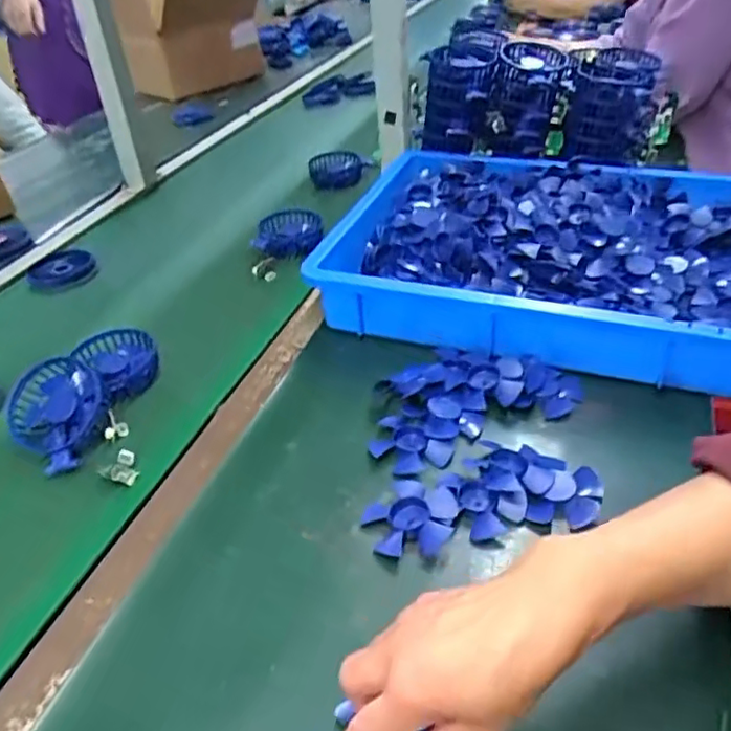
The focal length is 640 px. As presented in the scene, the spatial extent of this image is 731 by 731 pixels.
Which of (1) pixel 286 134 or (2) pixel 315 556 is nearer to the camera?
(2) pixel 315 556

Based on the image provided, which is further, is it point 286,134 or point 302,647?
point 286,134

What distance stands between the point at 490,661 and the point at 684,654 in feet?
0.572

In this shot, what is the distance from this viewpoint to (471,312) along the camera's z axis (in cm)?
61.3

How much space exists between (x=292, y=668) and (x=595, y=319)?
1.241 feet

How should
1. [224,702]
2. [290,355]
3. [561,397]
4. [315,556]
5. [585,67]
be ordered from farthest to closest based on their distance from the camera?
[585,67]
[290,355]
[561,397]
[315,556]
[224,702]

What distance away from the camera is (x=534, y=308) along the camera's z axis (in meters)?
0.584

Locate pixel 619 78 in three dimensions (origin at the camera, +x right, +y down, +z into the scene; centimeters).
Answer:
(33.6, -38.0, 84.4)

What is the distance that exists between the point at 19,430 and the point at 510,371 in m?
0.453

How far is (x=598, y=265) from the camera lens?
2.353 ft

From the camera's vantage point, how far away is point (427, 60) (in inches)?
35.68

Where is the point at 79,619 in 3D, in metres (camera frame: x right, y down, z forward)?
(-0.199, 0.176, 0.444)

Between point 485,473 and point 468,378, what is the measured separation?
0.110 metres

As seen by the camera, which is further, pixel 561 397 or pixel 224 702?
pixel 561 397

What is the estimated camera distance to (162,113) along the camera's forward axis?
4.251 ft

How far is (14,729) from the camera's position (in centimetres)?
38.7

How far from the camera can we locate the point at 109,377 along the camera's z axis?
2.111 ft

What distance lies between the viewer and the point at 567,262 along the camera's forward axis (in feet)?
2.281

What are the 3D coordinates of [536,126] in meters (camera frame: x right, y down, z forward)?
(0.233, -0.325, 0.868)

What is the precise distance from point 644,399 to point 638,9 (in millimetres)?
853

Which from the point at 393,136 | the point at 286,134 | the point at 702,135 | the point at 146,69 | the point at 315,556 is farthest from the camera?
the point at 146,69

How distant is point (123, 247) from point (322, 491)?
70.8 centimetres

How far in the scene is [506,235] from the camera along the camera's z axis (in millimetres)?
721
